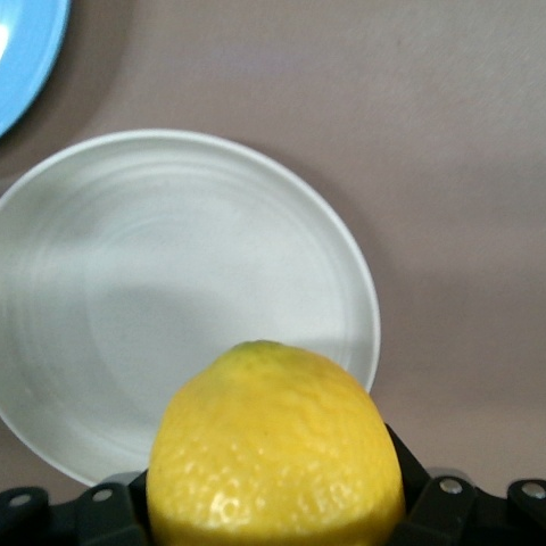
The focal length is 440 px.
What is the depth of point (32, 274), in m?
0.217
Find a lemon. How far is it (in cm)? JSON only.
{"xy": [273, 448], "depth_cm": 9.6}
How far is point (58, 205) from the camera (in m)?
0.206
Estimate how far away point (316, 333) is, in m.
0.232
